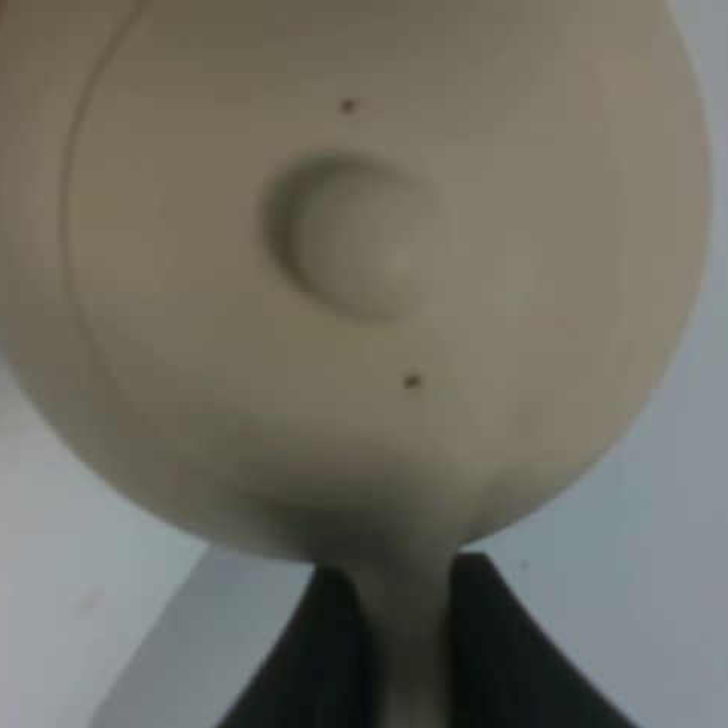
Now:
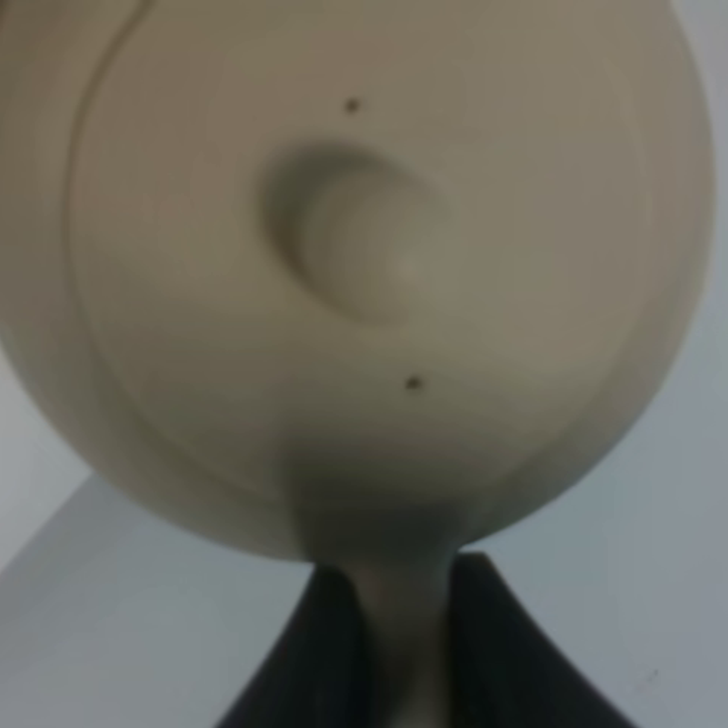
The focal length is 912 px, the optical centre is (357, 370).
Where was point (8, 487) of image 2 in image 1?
[153, 539]
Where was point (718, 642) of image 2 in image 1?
out of view
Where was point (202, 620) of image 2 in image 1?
hidden
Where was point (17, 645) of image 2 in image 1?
[184, 690]
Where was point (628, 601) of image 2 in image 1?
out of view
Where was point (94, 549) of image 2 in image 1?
[243, 589]
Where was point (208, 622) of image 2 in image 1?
hidden
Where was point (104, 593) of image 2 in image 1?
[258, 631]
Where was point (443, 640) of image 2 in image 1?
on the gripper
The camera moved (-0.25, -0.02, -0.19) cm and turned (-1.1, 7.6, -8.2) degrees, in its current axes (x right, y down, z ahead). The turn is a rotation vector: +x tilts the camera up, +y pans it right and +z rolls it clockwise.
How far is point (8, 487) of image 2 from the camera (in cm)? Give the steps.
In image 1: (153, 539)
Lens distortion: small
With the camera's turn undone = (153, 539) rotated by (1.1, -7.6, 8.2) degrees = (0, 487)
Disparity in x = 0 - 8 = -8 px, too small to triangulate
Estimated depth ≈ 31.3 cm
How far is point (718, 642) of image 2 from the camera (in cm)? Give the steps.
In image 1: out of view, so can't triangulate
Estimated depth ≈ 35.1 cm
